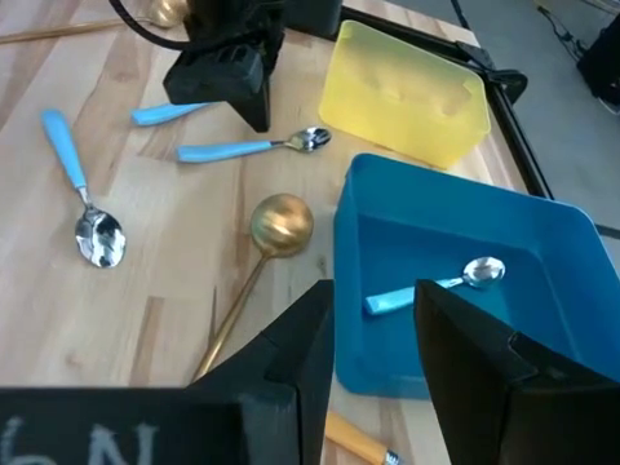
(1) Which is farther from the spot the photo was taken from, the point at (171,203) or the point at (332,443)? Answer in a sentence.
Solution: Comparing the point at (332,443) and the point at (171,203), the more distant object is the point at (171,203).
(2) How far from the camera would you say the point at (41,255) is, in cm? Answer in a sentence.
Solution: The scene depth at the point at (41,255) is 29.4 cm.
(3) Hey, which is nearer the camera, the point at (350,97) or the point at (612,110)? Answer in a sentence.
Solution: Of the point at (350,97) and the point at (612,110), the camera is closer to the point at (350,97).
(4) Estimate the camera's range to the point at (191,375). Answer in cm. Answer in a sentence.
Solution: Looking through the camera, the point at (191,375) is about 27.5 cm away.
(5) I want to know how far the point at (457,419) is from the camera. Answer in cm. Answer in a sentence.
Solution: The point at (457,419) is at a depth of 7.8 cm.
